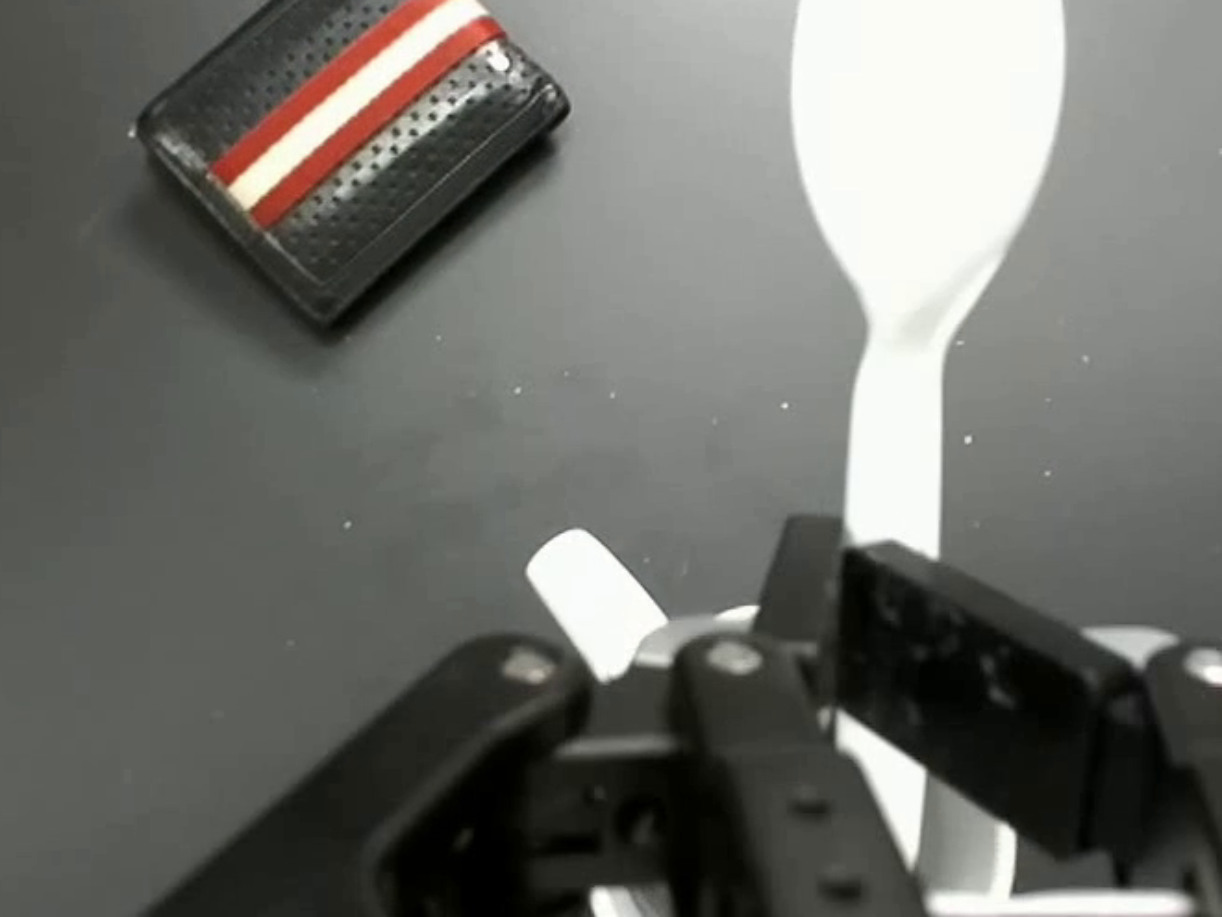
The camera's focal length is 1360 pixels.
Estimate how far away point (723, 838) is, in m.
0.103
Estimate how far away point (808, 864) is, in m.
0.092
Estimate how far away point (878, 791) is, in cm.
10.0
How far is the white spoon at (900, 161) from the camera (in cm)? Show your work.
Physical span ≈ 3.4 cm
Edge pixels: (796, 150), (1041, 177)
Span in the image = √((1041 − 796)² + (177 − 150)²) = 246 px
Depth = focal length × physical span / span in the image = 1360 × 3.4 / 246 = 18.8 cm
